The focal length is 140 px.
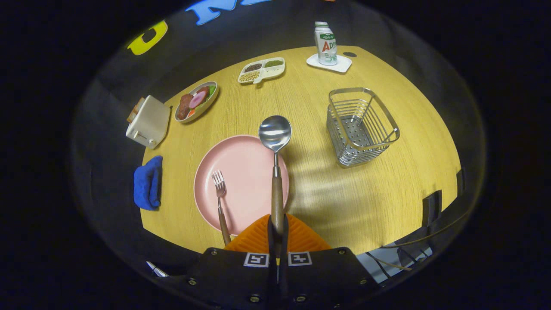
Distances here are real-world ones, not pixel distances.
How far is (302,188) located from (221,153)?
0.602 feet

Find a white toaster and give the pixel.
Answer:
(147, 122)

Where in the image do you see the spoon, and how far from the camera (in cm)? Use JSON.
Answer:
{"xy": [275, 142], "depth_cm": 17.1}

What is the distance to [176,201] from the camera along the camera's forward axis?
277mm

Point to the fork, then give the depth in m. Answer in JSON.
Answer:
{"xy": [220, 188], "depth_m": 0.254}

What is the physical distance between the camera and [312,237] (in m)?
0.09

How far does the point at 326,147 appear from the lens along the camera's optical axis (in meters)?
0.24

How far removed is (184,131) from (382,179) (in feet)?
1.78

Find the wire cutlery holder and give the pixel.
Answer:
[360, 126]

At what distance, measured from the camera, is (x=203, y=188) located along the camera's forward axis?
0.840 ft

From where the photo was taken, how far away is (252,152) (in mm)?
267

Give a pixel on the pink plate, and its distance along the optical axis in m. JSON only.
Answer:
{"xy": [245, 168], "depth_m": 0.260}

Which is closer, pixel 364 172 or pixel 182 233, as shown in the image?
pixel 364 172

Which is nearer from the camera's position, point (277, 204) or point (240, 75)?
point (277, 204)

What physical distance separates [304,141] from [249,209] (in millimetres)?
177

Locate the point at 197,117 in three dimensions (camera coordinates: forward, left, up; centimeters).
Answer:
(37.4, 26.5, 14.9)

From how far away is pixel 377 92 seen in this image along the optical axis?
0.815 ft

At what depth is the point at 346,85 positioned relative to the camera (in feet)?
0.91

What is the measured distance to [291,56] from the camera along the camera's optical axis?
39.0cm

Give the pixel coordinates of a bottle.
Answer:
(325, 44)

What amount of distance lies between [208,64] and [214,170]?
584 mm

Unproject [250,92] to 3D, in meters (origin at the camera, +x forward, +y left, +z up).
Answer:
(0.352, 0.083, 0.216)

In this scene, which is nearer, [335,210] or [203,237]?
[335,210]
